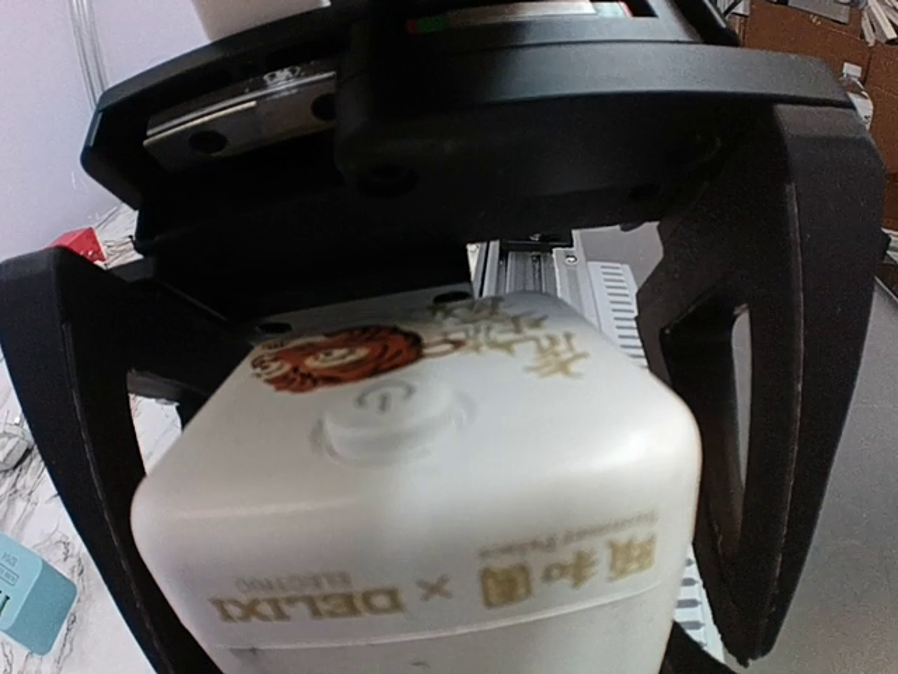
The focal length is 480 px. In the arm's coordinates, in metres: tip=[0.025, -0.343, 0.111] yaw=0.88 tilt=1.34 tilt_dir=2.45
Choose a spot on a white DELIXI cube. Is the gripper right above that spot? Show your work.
White DELIXI cube: pixel (421, 534)
Spot straight below the gripper: (462, 593)
Gap right in the image ≈ -0.001 m
Gap up in the image ≈ -0.021 m (as if seen from straight overhead; perspective puts the point's pixel above the landing spot)
Image right, in the arm's axes = (cos(yaw), sin(yaw)) = (cos(0.88), sin(0.88)) = (0.637, 0.771)
Image up, in the arm's axes = (-sin(yaw), cos(yaw)) = (-0.771, 0.637)
Move = gap right × image right + gap up × image up = -0.001 × (0.637, 0.771) + (-0.021) × (-0.771, 0.637) = (0.016, -0.014) m
Goal = tip + move = (0.025, -0.343) + (0.016, -0.014) = (0.041, -0.357) m
Distance to move = √(0.016² + (-0.014)²) = 0.021 m
Lined up (within 0.02 m)? 0.021 ≥ 0.02, so no
